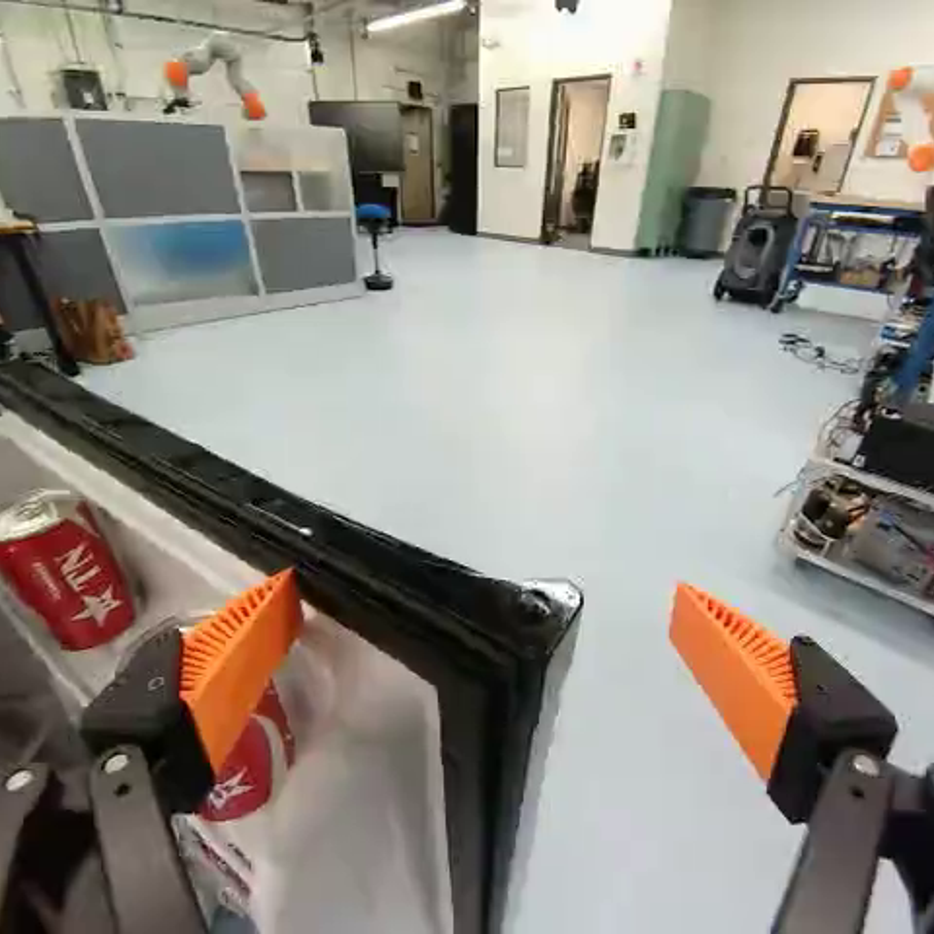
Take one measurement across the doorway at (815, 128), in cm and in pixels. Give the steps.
Physical size ≈ 81.9 cm
Opposite edges: (779, 119), (854, 139)
Size in pixels = sqrt((854 - 779)^2 + (139 - 119)^2) = 78 px
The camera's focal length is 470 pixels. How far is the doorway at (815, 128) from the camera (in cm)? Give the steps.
Distance = focal length * physical size / size in pixels = 470 * 81.9 / 78 = 493.5 cm
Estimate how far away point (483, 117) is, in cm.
679.4
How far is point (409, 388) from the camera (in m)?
2.365
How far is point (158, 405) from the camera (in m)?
2.159
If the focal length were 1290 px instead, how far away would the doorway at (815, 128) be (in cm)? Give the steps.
Distance = focal length * physical size / size in pixels = 1290 * 81.9 / 78 = 1354.5 cm
